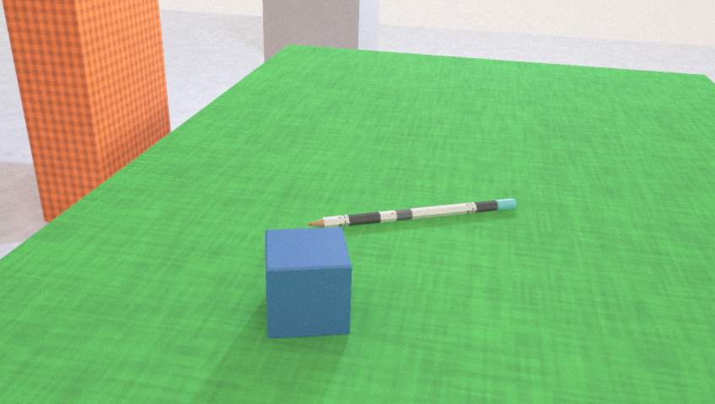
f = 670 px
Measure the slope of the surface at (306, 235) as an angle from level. roughly 0°
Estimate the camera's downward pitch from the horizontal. roughly 25°
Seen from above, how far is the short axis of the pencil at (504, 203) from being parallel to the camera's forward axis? roughly 16°
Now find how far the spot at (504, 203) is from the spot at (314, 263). roughly 19.5 centimetres
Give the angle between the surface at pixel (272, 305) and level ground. roughly 90°
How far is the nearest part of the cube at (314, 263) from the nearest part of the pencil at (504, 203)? roughly 7.2 centimetres
